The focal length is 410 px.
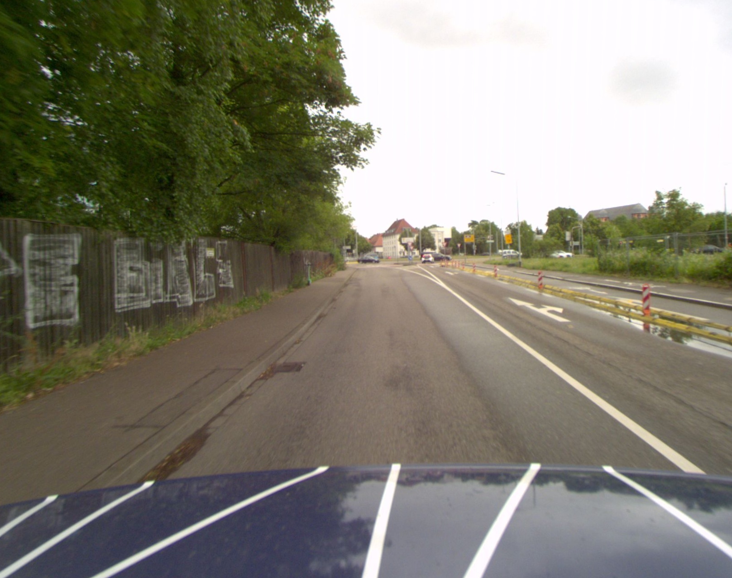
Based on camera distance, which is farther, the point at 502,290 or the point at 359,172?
the point at 502,290

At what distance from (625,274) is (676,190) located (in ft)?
33.5

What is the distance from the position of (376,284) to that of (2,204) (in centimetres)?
1870

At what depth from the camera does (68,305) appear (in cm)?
624

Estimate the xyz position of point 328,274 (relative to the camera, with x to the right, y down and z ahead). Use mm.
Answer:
(-2657, -1168, 31327)

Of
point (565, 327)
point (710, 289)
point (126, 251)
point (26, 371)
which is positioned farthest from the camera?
point (710, 289)

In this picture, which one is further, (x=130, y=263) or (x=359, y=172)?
(x=359, y=172)

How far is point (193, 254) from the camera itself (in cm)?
958

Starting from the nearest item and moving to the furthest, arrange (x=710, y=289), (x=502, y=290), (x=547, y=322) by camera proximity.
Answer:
(x=547, y=322) < (x=710, y=289) < (x=502, y=290)

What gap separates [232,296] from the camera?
12.2 metres

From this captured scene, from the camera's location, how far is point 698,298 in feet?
38.6

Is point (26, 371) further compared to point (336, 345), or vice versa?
point (336, 345)

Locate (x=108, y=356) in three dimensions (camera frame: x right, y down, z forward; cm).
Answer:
(-361, 94, 625)

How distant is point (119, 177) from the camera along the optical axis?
7.23m

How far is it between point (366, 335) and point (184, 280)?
13.4 feet

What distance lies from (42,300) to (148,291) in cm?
225

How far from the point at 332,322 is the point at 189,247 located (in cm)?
393

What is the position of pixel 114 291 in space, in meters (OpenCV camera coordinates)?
(-4.08, 0.01, 7.14)

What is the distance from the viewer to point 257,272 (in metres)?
15.1

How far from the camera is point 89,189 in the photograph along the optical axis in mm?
7061

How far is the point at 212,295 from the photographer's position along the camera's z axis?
10.7m

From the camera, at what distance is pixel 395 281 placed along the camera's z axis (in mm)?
25481

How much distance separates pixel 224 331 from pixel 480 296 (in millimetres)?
9264
